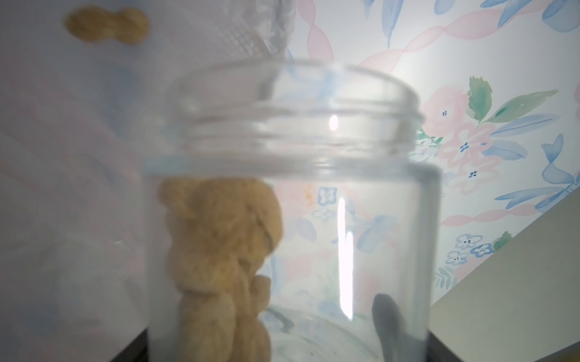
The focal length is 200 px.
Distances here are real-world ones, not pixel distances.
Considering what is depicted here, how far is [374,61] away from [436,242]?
0.488 m

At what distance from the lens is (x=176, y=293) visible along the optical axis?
7.9cm

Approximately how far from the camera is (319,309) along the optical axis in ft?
0.282

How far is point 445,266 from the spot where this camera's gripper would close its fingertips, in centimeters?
73.3

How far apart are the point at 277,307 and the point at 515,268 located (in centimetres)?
80.4

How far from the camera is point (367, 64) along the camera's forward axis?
0.375m

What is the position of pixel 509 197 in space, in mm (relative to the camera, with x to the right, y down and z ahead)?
(533, 29, 482)

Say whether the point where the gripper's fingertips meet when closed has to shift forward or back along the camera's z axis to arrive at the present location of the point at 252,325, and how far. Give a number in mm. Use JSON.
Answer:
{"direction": "back", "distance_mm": 38}

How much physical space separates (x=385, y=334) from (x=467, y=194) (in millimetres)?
590

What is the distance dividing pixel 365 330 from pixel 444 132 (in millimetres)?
489

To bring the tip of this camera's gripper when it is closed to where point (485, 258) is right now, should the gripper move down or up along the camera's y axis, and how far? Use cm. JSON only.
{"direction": "down", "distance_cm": 15.0}

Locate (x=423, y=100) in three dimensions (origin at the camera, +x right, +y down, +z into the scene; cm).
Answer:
(26.9, -15.4, 39.5)

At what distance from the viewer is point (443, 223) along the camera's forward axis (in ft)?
1.764

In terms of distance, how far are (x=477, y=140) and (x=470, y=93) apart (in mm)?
102

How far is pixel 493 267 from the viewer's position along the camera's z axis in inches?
22.99

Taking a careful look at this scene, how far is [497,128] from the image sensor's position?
406 mm

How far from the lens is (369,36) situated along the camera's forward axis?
0.354 m

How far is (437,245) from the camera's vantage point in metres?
0.575

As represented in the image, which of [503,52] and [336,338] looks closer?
[336,338]

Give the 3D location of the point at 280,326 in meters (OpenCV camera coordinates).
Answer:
(-0.003, 0.066, 0.100)

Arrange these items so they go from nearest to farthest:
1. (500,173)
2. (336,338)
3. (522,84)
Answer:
(336,338), (522,84), (500,173)

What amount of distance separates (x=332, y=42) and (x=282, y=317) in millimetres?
408

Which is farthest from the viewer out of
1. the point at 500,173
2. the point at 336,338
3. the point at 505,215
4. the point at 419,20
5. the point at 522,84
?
the point at 505,215

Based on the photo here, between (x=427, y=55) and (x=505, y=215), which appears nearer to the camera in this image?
(x=427, y=55)

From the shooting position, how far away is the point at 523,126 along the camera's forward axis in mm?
399

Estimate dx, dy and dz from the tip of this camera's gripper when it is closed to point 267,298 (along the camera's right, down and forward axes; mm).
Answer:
(-7, -13, -23)
